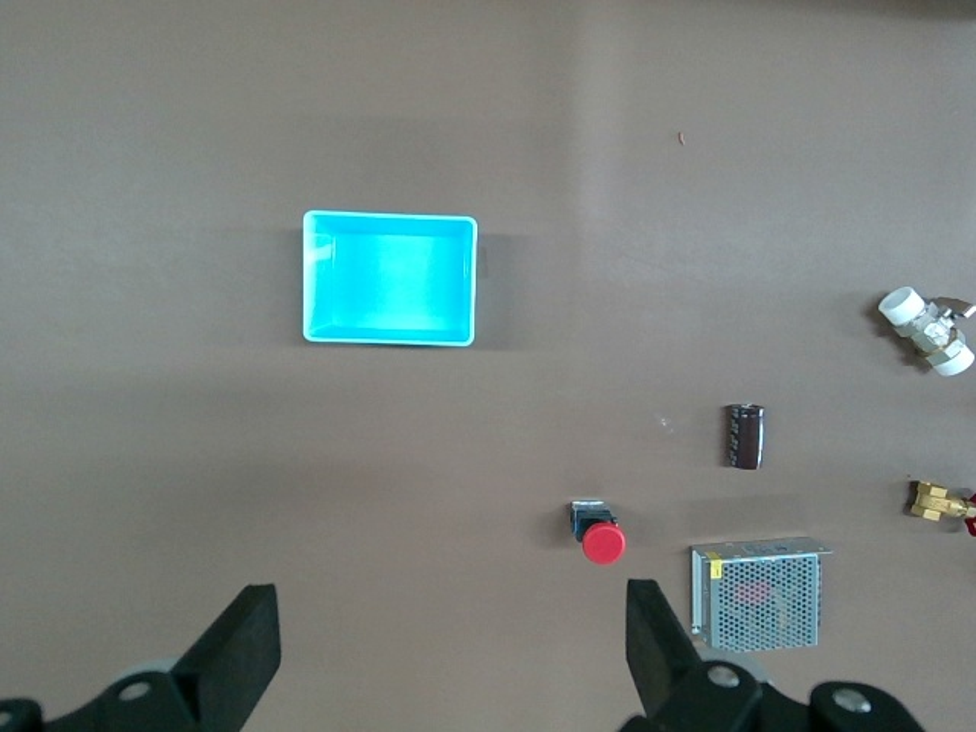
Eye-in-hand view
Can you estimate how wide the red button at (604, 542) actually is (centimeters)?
approx. 3.9 cm

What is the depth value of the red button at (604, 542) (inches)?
approx. 20.7 in

